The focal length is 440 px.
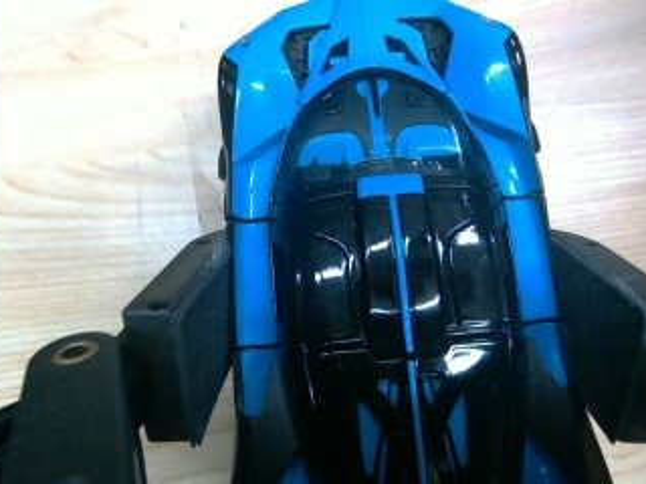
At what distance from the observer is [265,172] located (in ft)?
0.292

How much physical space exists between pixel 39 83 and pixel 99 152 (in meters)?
0.043

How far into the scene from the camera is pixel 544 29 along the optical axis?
177 mm

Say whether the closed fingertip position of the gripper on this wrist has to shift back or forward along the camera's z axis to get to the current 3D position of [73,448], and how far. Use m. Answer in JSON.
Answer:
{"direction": "back", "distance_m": 0.062}

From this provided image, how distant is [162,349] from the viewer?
2.69 inches

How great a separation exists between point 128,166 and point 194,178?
2.6cm

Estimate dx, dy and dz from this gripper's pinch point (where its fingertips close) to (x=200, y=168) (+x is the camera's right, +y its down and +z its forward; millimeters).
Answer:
(-62, -35, 53)

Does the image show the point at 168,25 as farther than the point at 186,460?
Yes

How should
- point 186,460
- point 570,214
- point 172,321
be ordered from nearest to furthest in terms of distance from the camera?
point 172,321 < point 186,460 < point 570,214

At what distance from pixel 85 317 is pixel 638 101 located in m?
0.221

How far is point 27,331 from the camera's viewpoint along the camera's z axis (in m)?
0.152

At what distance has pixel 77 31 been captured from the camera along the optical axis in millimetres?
188

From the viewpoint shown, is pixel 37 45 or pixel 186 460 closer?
pixel 186 460

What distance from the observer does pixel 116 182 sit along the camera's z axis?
16.6cm

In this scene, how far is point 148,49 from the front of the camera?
0.602ft

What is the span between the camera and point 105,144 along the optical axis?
0.171 metres

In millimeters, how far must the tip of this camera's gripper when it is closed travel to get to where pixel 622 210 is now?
103

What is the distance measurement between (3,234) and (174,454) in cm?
10.1

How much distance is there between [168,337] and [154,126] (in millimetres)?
127

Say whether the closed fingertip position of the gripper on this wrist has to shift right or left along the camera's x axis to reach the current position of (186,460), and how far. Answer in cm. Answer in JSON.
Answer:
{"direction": "left", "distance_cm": 5.7}

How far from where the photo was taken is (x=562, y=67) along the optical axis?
0.171 meters

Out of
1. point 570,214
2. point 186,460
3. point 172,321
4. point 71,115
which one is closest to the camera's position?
point 172,321

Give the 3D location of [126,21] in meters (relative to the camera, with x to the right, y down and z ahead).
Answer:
(-0.082, -0.093, 0.188)

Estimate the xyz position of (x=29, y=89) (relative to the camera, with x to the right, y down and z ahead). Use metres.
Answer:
(-0.116, -0.061, 0.180)

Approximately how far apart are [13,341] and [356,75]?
5.61 inches

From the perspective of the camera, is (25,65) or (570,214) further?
(25,65)

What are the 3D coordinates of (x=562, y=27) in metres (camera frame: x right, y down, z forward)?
(0.100, -0.090, 0.177)
